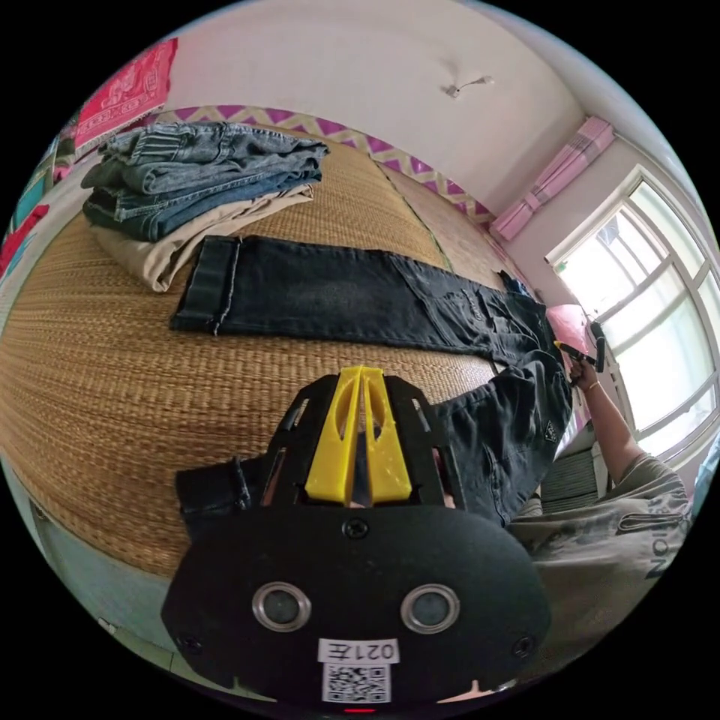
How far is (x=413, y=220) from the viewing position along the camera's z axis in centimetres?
77.2

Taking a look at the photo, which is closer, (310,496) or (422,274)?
(310,496)

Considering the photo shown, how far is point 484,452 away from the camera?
314mm

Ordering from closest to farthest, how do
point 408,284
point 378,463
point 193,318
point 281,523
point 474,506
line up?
point 281,523 → point 378,463 → point 193,318 → point 474,506 → point 408,284

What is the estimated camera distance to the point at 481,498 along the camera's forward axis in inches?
10.60

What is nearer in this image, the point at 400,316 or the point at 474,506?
the point at 474,506

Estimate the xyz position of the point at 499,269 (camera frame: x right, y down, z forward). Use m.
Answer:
(1.023, -0.715, 1.298)

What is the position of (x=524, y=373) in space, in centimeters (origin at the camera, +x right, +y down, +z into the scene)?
(41.9, 2.1, 45.6)

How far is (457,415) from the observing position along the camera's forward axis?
0.32 m

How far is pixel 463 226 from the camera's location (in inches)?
57.93

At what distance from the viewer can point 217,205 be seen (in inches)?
9.63

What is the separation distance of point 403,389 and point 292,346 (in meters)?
0.20

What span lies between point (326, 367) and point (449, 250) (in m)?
0.85

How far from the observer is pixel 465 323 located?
1.677 feet

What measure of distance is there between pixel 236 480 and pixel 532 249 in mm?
3296

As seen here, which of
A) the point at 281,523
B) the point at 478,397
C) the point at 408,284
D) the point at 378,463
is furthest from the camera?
the point at 408,284

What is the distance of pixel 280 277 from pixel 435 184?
9.301 ft

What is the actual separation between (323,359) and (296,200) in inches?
17.71

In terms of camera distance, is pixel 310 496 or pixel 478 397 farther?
pixel 478 397

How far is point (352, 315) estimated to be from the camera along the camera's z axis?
0.33m

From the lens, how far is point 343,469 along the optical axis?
0.07 meters

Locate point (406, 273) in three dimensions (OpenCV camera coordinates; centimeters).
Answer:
(10.2, -21.6, 46.7)

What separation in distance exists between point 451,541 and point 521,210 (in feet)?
11.08
